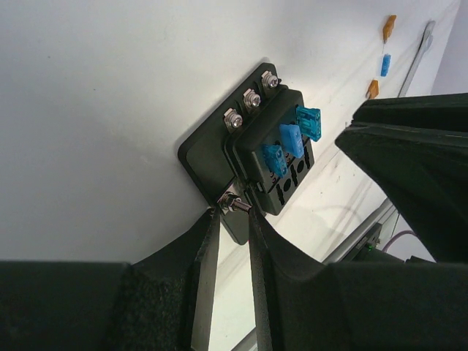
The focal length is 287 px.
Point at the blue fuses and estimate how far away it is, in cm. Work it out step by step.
Location: (291, 139)
Edges: (281, 142), (301, 140)
Size in the image = sqrt((301 - 281)^2 + (142 - 140)^2) = 20 px
Physical size ≈ 1.0 cm
Distance from the camera = focal length * physical size / size in the image = 287 * 1.0 / 20 = 14.3 cm
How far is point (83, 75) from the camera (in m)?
0.09
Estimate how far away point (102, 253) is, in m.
0.11
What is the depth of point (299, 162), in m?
0.17
